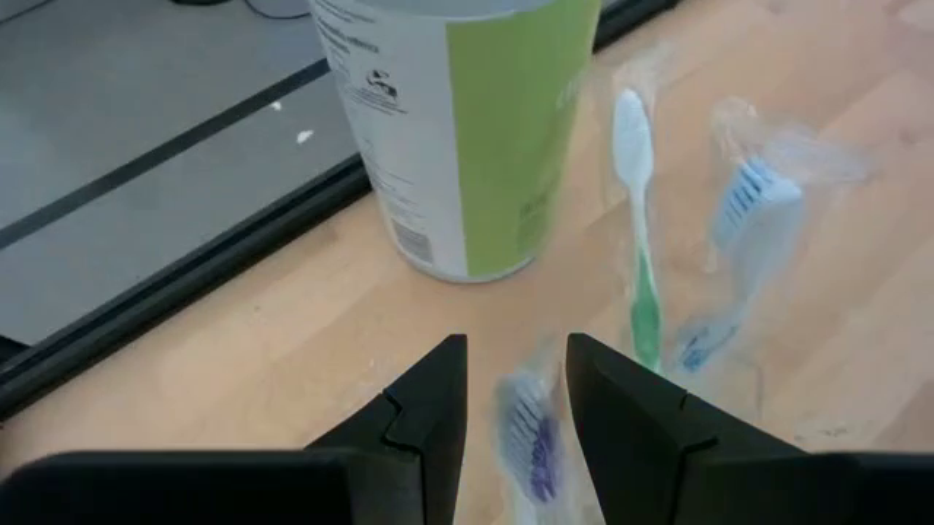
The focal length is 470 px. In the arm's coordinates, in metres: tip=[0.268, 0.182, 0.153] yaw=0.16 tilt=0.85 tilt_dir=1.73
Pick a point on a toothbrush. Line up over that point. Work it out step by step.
Toothbrush: at (634, 153)
Where the gripper would land: (491, 449)
Error right in the picture ≈ 0.045 m
Error up in the picture ≈ 0.075 m
Picture right, in the arm's axes = (cos(yaw), sin(yaw)) = (cos(0.16), sin(0.16)) = (0.987, 0.159)
Picture up, in the arm's axes = (-sin(yaw), cos(yaw)) = (-0.159, 0.987)
Move = error right × picture right + error up × picture up = 0.045 × (0.987, 0.159) + 0.075 × (-0.159, 0.987) = (0.032, 0.081) m
New position = tip + move = (0.268, 0.182) + (0.032, 0.081) = (0.300, 0.263) m
Distance to move = √(0.032² + 0.081²) = 0.087 m
Lined up to begin with (within 0.02 m)? 0.087 ≥ 0.02, so no
